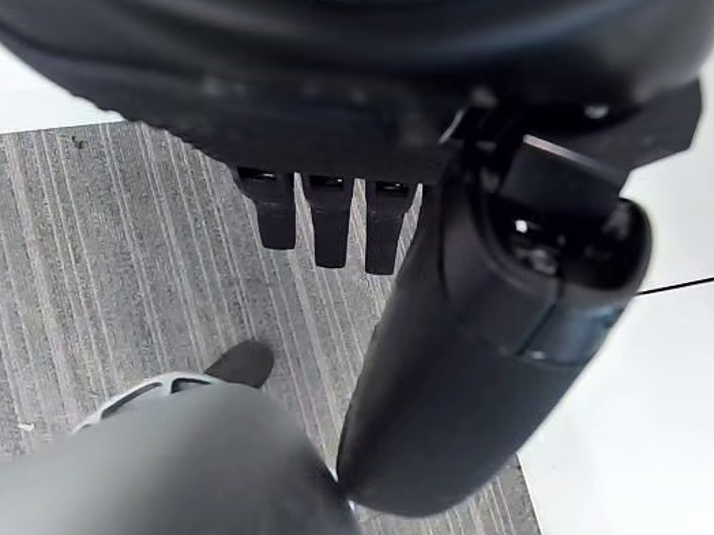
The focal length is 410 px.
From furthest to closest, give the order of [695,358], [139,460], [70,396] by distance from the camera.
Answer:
[70,396]
[695,358]
[139,460]

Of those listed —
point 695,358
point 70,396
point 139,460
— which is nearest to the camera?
point 139,460

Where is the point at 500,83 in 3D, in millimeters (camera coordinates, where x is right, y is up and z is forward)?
(17, 21, 47)

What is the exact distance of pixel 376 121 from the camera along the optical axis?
2.07 inches

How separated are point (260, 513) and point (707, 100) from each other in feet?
1.318

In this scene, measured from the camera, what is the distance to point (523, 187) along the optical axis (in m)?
0.050

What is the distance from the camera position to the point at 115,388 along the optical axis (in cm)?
56.5

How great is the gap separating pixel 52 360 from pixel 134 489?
58.2 centimetres

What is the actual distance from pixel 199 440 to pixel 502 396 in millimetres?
71

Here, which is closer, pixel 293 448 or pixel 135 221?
pixel 293 448

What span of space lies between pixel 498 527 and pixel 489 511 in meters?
0.028

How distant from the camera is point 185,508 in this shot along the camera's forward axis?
0.268 feet

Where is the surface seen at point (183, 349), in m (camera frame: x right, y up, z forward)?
(-0.231, -0.110, 0.583)

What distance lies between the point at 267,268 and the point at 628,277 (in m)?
0.593

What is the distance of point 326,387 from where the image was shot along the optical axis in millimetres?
605

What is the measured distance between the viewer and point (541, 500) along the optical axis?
26.64 inches

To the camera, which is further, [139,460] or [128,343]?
[128,343]

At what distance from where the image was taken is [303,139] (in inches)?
2.37

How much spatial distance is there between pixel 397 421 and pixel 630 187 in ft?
1.389

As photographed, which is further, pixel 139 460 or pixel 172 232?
pixel 172 232

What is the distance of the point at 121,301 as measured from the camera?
577 millimetres

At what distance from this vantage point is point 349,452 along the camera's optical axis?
0.275 ft

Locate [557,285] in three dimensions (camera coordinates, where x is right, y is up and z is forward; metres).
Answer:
(0.024, -0.002, 0.047)
